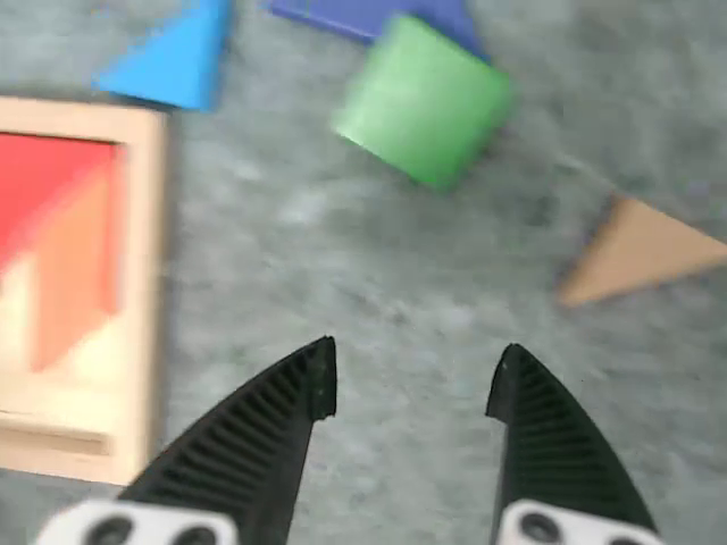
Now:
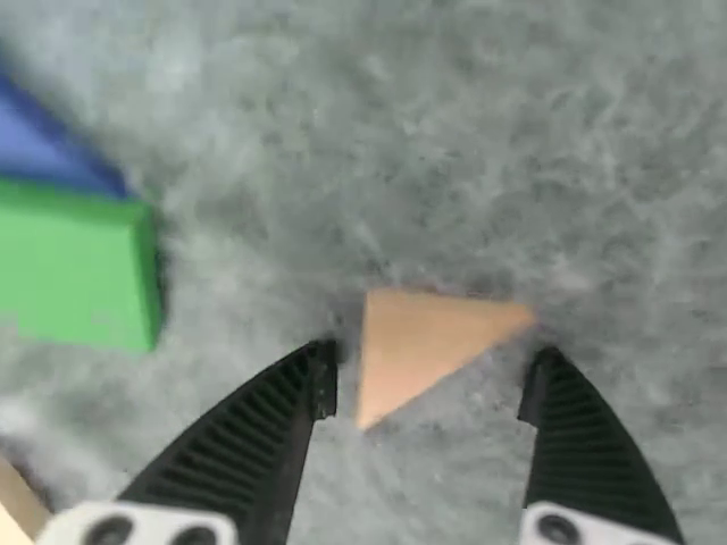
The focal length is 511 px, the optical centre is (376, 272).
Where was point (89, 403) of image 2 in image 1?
[338, 223]
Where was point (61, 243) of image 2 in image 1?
[433, 68]
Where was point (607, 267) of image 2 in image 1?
out of view
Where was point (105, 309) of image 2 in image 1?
[425, 133]
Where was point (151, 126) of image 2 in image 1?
[502, 21]
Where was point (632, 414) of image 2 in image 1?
out of view
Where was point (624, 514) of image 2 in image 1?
on the gripper
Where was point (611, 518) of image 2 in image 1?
on the gripper
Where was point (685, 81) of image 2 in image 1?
out of view
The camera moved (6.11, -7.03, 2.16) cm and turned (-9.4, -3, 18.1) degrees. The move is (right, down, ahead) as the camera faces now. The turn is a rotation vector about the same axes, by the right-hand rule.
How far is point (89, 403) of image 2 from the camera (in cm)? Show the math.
Same point in image 1: (338, 223)
Lens distortion: small
Without the rotation = (338, 223) rotated by (9.4, 3, -18.1) degrees = (337, 149)
Shift in y = 149 − 403 = -254 px
Pixels from centre = 149 − 272 = -123 px
Depth = (focal length × move down − pixels from centre × move ahead) / shift = (511 × (-7.03) − (-123) × 2.16) / (-254) = (-3592.33 − (-265.68)) / (-254) = -3326.65 / (-254) = 13.1 cm
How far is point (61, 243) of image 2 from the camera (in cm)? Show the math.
Same point in image 1: (433, 68)
Lens distortion: small
Without the rotation = (433, 68) rotated by (9.4, 3, -18.1) degrees = (380, -50)
Shift in x = 380 − 61 = 319 px
Pixels from centre = 380 − 376 = 4 px
Depth = (focal length × move right − pixels from centre × move ahead) / shift = (511 × 6.11 − 4 × 2.16) / 319 = (3122.21 − 8.64) / 319 = 3113.57 / 319 = 9.8 cm
